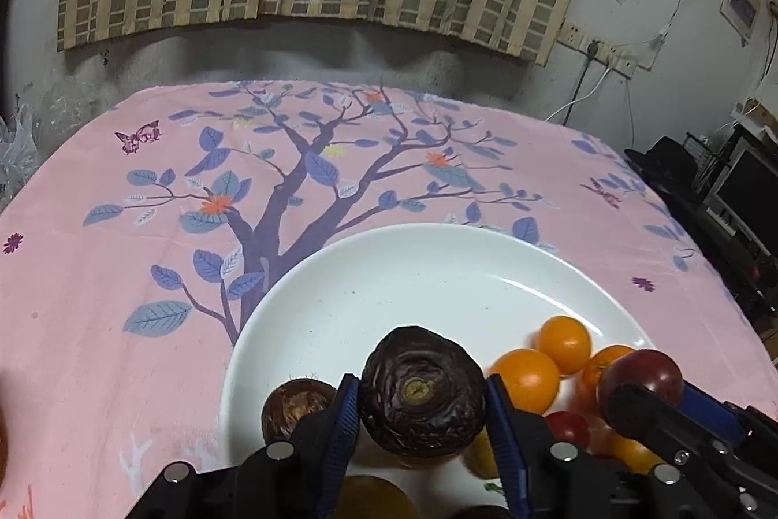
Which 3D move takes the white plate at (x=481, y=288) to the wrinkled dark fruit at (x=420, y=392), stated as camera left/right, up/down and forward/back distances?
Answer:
41 millimeters to the left, 36 millimeters down, 124 millimeters back
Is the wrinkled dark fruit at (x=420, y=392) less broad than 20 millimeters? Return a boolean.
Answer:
false
